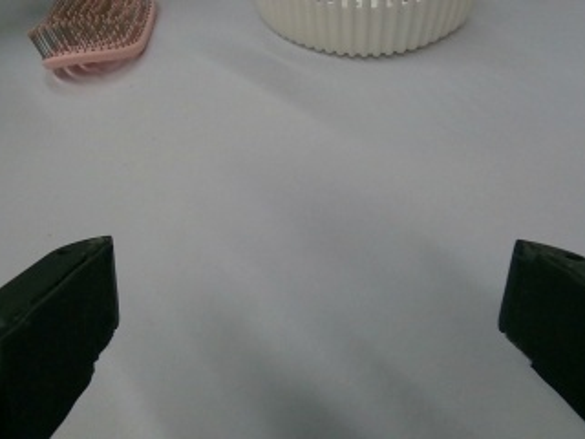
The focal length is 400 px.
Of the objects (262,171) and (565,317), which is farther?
(262,171)

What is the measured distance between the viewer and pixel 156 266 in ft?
0.545

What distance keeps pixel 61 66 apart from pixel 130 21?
0.194ft

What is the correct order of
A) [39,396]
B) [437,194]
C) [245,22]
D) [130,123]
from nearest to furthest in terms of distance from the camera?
[39,396], [437,194], [130,123], [245,22]

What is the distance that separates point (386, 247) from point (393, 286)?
0.056 feet

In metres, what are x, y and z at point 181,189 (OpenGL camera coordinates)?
(-0.054, 0.015, -0.191)

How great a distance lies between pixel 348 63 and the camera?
23.9 centimetres

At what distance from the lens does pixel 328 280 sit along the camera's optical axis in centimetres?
15.5

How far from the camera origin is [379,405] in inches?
4.99

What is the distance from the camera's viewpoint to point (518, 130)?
19.3 cm

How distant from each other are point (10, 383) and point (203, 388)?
0.290ft

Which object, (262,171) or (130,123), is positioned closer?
(262,171)

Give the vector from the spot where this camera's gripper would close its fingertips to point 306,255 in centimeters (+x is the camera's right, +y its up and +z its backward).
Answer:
(0.4, -0.8, -5.0)

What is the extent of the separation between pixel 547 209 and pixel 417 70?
107 millimetres

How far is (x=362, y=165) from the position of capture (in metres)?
0.189

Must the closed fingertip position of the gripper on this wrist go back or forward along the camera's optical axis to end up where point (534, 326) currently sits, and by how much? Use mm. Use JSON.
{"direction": "back", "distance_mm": 32}

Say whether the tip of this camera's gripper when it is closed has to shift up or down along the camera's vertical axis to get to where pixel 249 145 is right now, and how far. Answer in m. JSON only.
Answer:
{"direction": "up", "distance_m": 0.045}

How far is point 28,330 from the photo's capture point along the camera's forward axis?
0.190 ft

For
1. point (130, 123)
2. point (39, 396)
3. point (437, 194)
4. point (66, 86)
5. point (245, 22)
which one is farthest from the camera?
point (245, 22)

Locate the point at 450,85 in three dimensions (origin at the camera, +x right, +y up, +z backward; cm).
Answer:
(8.5, 7.2, -21.8)

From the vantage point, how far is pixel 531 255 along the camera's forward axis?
0.080 m

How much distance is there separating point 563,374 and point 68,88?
11.61 inches

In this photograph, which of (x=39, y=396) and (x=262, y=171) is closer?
(x=39, y=396)

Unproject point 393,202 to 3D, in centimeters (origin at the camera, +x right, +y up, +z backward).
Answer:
(4.4, 0.8, -17.5)

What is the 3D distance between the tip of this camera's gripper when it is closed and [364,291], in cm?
5.0

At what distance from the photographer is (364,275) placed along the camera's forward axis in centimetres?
15.5

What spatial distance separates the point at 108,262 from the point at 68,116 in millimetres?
199
